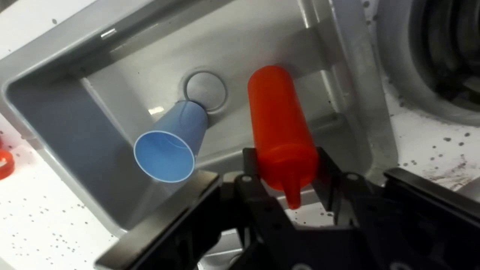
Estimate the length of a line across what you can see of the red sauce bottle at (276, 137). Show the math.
Physical size ≈ 3.3 cm
Edges: (254, 142), (309, 132)
Apparent size = √((309 − 254)² + (142 − 132)²) = 56 px
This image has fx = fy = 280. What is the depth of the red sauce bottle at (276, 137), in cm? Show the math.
Depth = focal length × physical size / apparent size = 280 × 3.3 / 56 = 16.5 cm
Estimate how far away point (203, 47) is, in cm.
23.6
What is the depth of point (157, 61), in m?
0.25
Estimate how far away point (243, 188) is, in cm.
11.7
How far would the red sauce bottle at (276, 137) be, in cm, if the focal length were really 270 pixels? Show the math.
Depth = focal length × physical size / apparent size = 270 × 3.3 / 56 = 15.9 cm
